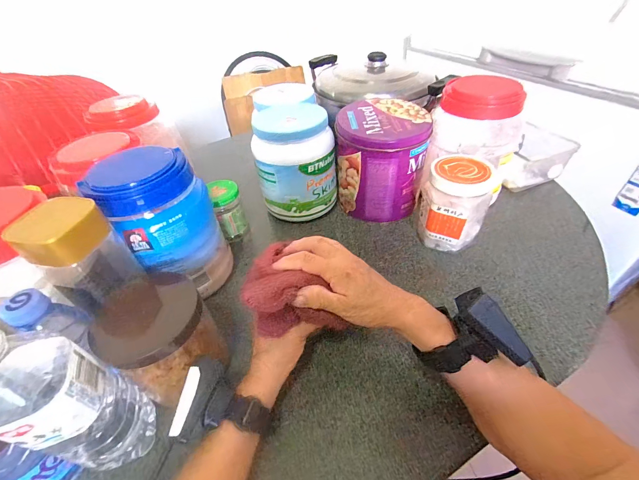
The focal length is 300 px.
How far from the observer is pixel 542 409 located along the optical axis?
0.884ft

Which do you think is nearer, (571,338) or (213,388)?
(213,388)

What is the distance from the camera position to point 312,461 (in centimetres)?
29.9

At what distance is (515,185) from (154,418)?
2.197 feet

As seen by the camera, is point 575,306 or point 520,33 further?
point 520,33

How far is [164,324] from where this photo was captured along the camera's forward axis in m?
0.388

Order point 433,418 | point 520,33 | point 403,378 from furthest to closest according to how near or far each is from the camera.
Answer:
1. point 520,33
2. point 403,378
3. point 433,418

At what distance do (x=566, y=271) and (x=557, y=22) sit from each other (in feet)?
4.656

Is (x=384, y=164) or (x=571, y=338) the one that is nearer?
(x=571, y=338)

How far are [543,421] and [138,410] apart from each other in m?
0.377

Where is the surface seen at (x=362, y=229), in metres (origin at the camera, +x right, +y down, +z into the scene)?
(0.075, -0.019, 0.532)

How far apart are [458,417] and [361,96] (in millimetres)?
567

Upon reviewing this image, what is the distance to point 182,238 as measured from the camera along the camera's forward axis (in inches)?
14.88

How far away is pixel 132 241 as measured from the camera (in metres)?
0.341

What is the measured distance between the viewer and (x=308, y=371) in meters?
0.365

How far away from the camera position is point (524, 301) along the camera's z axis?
0.409m

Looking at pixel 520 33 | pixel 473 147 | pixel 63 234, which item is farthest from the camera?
pixel 520 33

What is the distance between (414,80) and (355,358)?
0.516 meters

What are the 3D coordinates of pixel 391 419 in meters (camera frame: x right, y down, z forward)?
(0.076, 0.189, 0.322)

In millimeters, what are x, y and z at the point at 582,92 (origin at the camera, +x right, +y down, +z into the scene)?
(764, -428, 886)

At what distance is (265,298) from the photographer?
28.9 cm

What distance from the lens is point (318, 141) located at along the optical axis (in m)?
0.505

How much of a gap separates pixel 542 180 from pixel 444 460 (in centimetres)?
53.8
